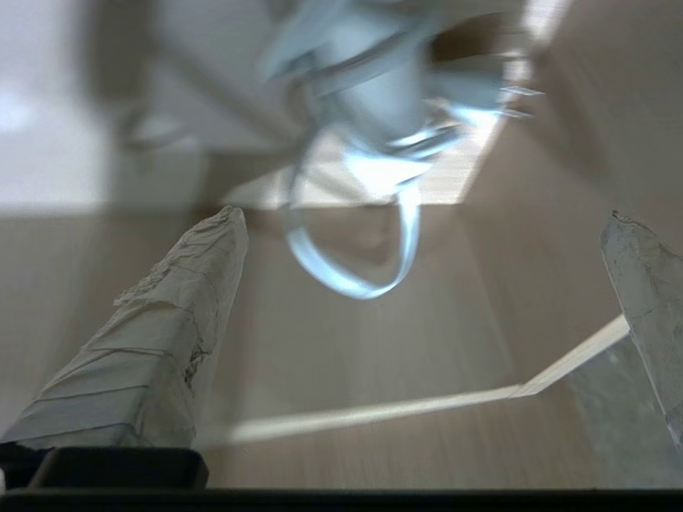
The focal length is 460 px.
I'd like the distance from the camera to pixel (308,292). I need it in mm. ~230 millimetres
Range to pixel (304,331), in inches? ~8.7 inches
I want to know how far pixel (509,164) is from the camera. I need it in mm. ~212 millimetres
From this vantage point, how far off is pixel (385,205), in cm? ~25.9 centimetres
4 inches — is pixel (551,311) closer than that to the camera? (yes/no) no
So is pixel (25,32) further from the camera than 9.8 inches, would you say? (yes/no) no
